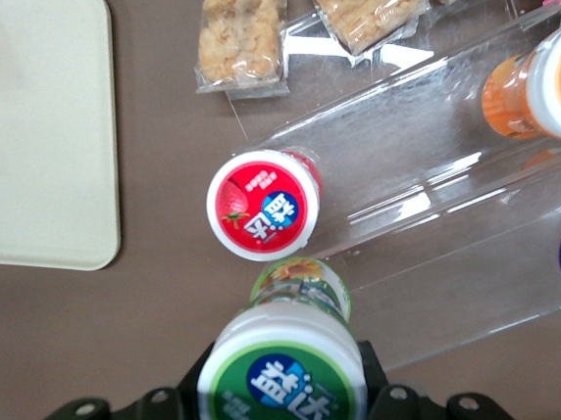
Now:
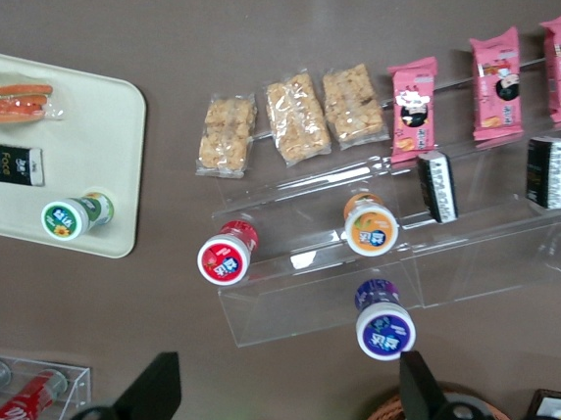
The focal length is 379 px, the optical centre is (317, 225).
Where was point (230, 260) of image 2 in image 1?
[280, 200]
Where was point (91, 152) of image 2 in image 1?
[39, 106]
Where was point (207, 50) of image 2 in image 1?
out of view
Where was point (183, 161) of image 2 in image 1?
[179, 96]
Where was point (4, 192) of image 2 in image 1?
out of view
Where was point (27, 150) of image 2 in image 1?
out of view
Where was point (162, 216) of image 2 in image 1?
[157, 194]
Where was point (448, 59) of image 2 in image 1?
out of view
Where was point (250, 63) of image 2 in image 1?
out of view
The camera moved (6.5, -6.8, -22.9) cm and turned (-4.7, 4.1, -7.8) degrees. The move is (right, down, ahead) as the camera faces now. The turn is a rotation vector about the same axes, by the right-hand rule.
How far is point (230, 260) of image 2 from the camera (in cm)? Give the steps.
Match in image 1: (280, 200)
Lens distortion: small
With the camera's turn undone = (280, 200) rotated by (4.7, -4.1, 7.8) degrees = (258, 161)
Shift in y = 161 - 260 = -99 px
Pixels from centre = 161 - 225 = -64 px
Depth = (focal length · move down - pixels from centre · move ahead) / shift = (379 · (-6.8) - (-64) · (-22.9)) / (-99) = (-2577.2 - 1465.6) / (-99) = -4042.8 / (-99) = 40.8 cm
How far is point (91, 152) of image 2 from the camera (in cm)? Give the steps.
Match in image 1: (39, 106)
Lens distortion: small
With the camera's turn undone = (39, 106) rotated by (4.7, -4.1, 7.8) degrees = (7, 20)
Shift in y = 20 - 152 = -132 px
Pixels from centre = 20 - 225 = -205 px
Depth = (focal length · move down - pixels from centre · move ahead) / shift = (379 · (-6.8) - (-205) · (-22.9)) / (-132) = (-2577.2 - 4694.5) / (-132) = -7271.7 / (-132) = 55.1 cm
